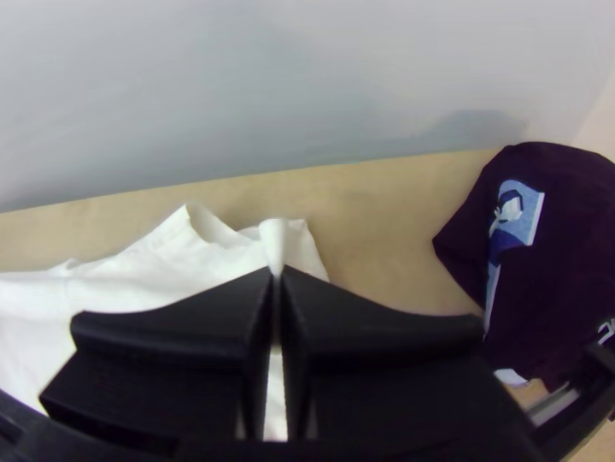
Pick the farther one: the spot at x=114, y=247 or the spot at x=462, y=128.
The spot at x=462, y=128.
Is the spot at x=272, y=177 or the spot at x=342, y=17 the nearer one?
The spot at x=342, y=17.
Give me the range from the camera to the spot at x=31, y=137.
About 209mm.
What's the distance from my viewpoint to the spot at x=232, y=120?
About 271mm.
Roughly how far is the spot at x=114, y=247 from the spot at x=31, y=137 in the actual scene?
About 178mm.
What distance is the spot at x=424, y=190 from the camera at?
About 263mm.
